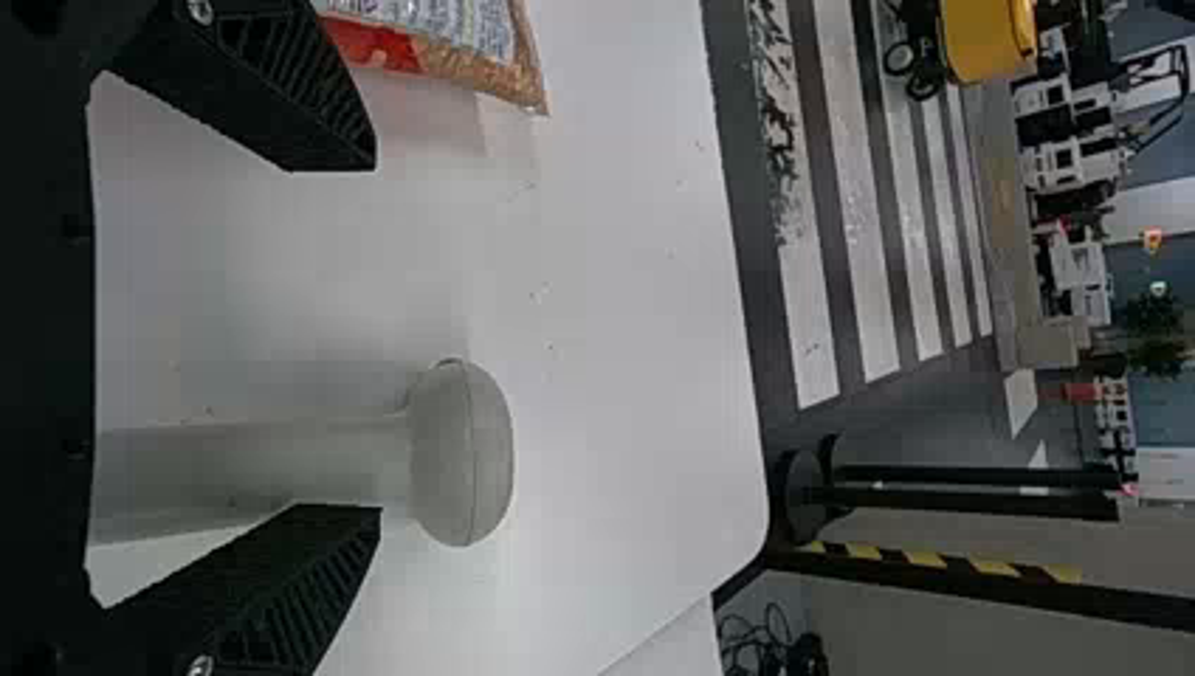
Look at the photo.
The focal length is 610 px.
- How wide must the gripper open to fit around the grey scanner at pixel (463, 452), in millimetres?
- Approx. 33 mm
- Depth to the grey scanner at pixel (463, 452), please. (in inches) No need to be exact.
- Approx. 8 in
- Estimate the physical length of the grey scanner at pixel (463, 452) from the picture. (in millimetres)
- Approx. 63 mm
